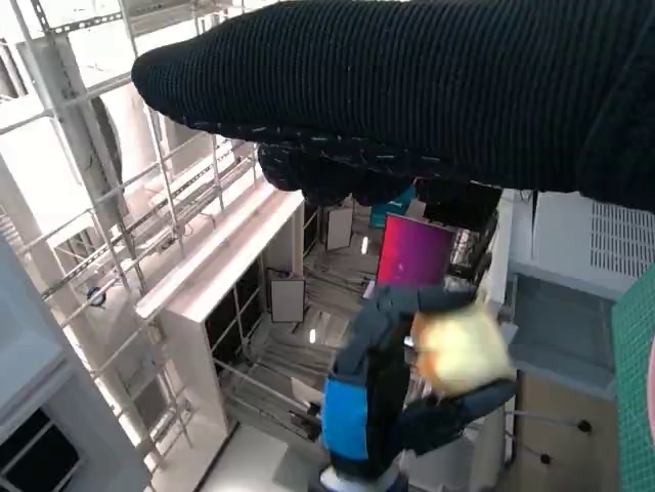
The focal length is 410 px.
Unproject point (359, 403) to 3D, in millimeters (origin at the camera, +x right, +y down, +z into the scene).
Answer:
(19, 90, 232)

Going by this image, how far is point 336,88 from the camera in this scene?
10.7 cm

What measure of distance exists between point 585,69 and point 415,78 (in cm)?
3.6

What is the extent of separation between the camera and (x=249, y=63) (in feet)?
0.365

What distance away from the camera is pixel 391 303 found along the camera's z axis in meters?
0.247

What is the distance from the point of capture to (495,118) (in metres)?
0.097

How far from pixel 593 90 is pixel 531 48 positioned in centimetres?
1.6

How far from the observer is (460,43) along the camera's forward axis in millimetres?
96

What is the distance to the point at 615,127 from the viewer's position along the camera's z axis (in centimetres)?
8.4

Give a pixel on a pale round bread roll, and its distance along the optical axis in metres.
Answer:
(457, 349), 0.232 metres

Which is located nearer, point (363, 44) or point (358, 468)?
point (363, 44)

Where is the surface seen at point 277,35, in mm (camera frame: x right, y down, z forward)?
(-13, -57, 112)

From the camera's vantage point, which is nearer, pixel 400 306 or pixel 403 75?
pixel 403 75

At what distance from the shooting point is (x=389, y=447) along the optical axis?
0.823 feet

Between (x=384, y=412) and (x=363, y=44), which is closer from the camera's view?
(x=363, y=44)

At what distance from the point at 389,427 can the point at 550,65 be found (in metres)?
0.222

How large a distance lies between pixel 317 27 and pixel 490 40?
44 millimetres

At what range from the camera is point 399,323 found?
0.243 metres
